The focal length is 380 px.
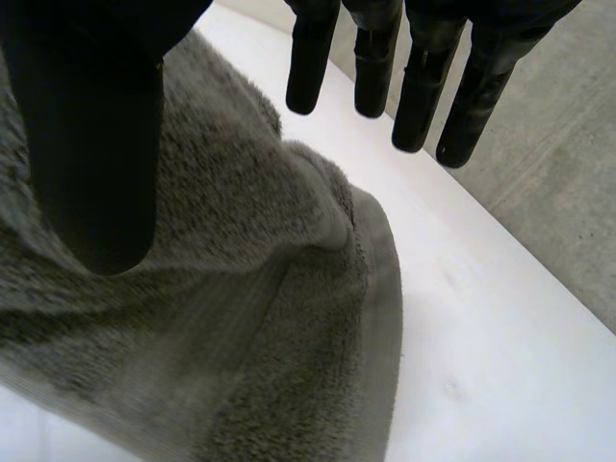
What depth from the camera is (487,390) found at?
24.3 centimetres

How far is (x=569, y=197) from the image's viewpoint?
47.9 centimetres

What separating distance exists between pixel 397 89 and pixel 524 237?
0.340 m

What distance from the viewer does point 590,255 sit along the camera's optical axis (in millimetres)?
460

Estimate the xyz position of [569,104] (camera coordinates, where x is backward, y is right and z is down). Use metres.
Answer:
(-0.482, 0.340, -0.159)

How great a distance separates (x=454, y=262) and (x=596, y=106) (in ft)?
0.977

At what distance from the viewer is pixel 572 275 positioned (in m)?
0.474

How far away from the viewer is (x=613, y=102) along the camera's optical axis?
448 mm

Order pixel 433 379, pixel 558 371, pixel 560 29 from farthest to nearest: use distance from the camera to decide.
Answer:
pixel 560 29
pixel 558 371
pixel 433 379

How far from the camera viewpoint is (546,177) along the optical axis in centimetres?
50.0

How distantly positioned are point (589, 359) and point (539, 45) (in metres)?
0.407

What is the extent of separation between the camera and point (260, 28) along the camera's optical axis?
72.5cm

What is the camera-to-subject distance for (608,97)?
45.2cm

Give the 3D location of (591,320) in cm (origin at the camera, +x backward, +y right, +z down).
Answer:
(-43.6, 33.3, 10.8)

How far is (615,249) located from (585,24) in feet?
0.928

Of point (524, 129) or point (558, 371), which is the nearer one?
point (558, 371)

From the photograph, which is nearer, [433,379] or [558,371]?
[433,379]
